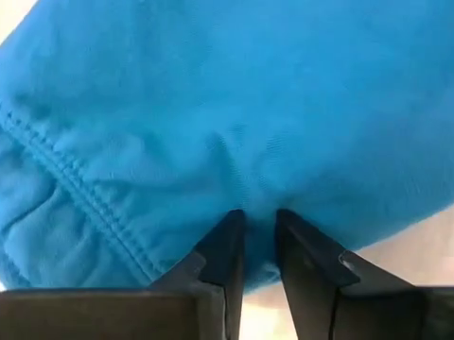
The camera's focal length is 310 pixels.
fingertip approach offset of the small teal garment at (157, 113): 2.2 centimeters
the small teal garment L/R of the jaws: left
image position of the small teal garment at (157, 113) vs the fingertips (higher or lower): higher
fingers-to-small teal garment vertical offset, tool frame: 3.7 centimeters up
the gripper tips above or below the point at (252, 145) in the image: below
